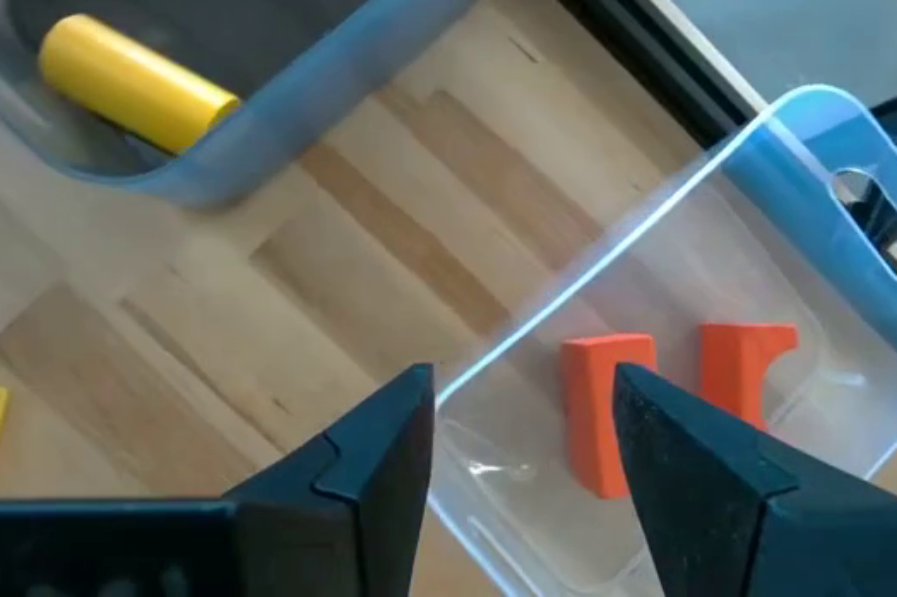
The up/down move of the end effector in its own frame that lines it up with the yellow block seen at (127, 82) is 0.056 metres up.
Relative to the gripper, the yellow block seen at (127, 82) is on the left.
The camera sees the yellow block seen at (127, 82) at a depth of 0.204 metres.
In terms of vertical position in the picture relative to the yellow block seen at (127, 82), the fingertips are further down.
